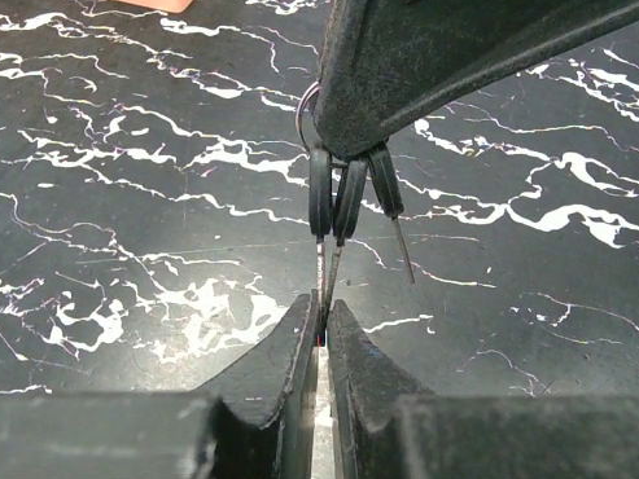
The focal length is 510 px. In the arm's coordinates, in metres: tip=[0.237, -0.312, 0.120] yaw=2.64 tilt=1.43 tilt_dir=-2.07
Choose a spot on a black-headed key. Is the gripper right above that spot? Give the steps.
Black-headed key: at (384, 179)
Spot straight below the gripper: (330, 410)
Gap right in the image ≈ 0.016 m
Gap up in the image ≈ 0.016 m
Image right, in the arm's axes = (cos(yaw), sin(yaw)) = (cos(2.64), sin(2.64)) = (-0.877, 0.481)
Image up, in the arm's axes = (-sin(yaw), cos(yaw)) = (-0.481, -0.877)
Move = gap right × image right + gap up × image up = 0.016 × (-0.877, 0.481) + 0.016 × (-0.481, -0.877) = (-0.022, -0.006) m
New position = tip + move = (0.237, -0.312) + (-0.022, -0.006) = (0.215, -0.318) m
Distance to move = √((-0.022)² + (-0.006)²) = 0.023 m
Lined up (within 0.02 m)? 0.023 ≥ 0.02, so no
